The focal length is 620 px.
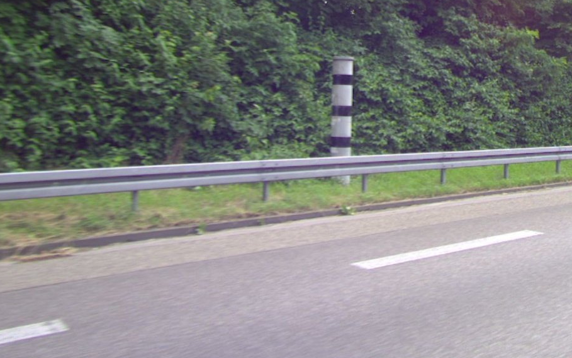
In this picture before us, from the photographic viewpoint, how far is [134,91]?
427 inches

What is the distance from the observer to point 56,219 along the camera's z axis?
8150mm

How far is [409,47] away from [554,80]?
5.24 meters

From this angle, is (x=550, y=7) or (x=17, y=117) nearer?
(x=17, y=117)

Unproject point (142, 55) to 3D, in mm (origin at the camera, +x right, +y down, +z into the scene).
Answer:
(-2435, -2055, 10920)

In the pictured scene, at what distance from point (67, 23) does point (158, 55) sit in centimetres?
153

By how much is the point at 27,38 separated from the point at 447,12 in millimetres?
10864

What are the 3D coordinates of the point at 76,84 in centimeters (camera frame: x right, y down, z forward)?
(-349, -155, 1091)

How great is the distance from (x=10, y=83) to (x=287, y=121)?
5141mm

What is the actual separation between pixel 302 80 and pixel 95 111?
457 cm

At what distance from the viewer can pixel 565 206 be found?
10085mm

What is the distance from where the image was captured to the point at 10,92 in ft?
32.9

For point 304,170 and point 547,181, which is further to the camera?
point 547,181

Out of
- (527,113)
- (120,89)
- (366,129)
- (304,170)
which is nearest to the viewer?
(304,170)

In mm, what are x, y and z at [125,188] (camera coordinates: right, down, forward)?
(-2039, 93, 8430)

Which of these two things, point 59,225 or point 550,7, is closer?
point 59,225

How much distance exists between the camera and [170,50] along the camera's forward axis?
1168cm

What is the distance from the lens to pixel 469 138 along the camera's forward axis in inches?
621

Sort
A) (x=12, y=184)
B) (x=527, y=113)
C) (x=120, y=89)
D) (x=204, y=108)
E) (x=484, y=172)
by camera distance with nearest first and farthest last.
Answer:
(x=12, y=184) → (x=120, y=89) → (x=204, y=108) → (x=484, y=172) → (x=527, y=113)

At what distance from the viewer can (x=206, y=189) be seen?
10526 millimetres

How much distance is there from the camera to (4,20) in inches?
415

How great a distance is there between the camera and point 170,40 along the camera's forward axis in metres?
11.7

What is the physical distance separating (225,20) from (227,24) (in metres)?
0.40
